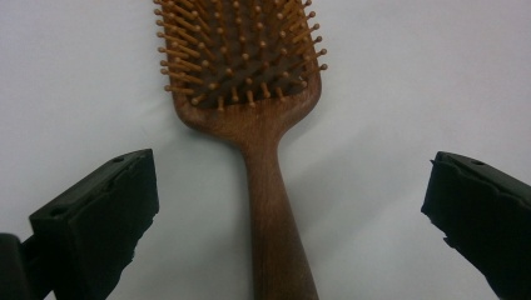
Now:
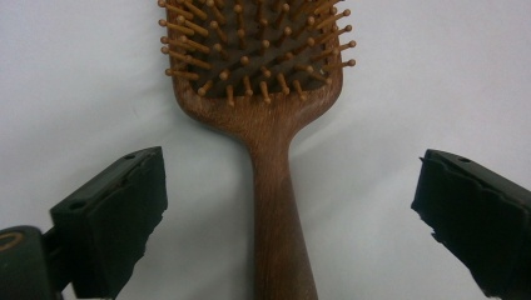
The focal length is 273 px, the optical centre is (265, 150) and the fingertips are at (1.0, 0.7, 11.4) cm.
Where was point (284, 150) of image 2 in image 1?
[273, 149]
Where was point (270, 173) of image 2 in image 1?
[261, 169]
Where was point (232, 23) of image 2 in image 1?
[218, 44]
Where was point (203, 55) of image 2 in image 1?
[196, 73]
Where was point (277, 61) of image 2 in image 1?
[259, 72]
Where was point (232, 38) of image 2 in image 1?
[219, 56]
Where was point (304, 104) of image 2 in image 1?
[288, 107]
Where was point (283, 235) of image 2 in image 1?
[276, 224]
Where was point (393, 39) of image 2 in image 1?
[366, 46]
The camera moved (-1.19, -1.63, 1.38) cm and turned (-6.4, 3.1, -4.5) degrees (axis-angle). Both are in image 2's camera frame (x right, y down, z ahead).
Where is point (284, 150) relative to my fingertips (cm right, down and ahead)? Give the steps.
In image 1: (273, 149)
Lens distortion: small
With the camera's turn undone = (273, 149) rotated by (6.4, -3.1, 4.5) degrees = (259, 118)
Parallax in y = 118 − 150 = -32 px
Pixels from centre = 118 − 150 = -32 px
Depth = (focal length × move down − pixels from centre × move ahead) ÷ parallax = (273 × (-1.63) − (-32) × 1.38) ÷ (-32) = (-444.99 − (-44.16)) ÷ (-32) = -400.83 ÷ (-32) = 12.5 cm
Right of the camera = (x − centre x) × depth ÷ focal length = (284 − 265) × 12.5 ÷ 273 = 0.9 cm
Down from the camera = (y − centre y) × depth ÷ focal length = (150 − 150) × 12.5 ÷ 273 = 0.0 cm
Offset = (right, down, depth) − fingertips = (0.9, 0.0, 12.5) − (1.0, 0.7, 11.4) = (-0.1, -0.7, 1.1) cm
Is that point where the fingertips would close? maybe
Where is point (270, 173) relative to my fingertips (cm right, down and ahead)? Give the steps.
In image 1: (261, 169)
Lens distortion: small
With the camera's turn undone = (261, 169) rotated by (6.4, -3.1, 4.5) degrees = (246, 138)
Parallax in y = 138 − 173 = -35 px
Pixels from centre = 138 − 150 = -12 px
Depth = (focal length × move down − pixels from centre × move ahead) ÷ parallax = (273 × (-1.63) − (-12) × 1.38) ÷ (-35) = (-444.99 − (-16.56)) ÷ (-35) = -428.43 ÷ (-35) = 12.2 cm
Right of the camera = (x − centre x) × depth ÷ focal length = (270 − 265) × 12.2 ÷ 273 = 0.2 cm
Down from the camera = (y − centre y) × depth ÷ focal length = (173 − 150) × 12.2 ÷ 273 = 1.0 cm
Offset = (right, down, depth) − fingertips = (0.2, 1.0, 12.2) − (1.0, 0.7, 11.4) = (-0.8, 0.3, 0.8) cm
Is that point where the fingertips would close? maybe
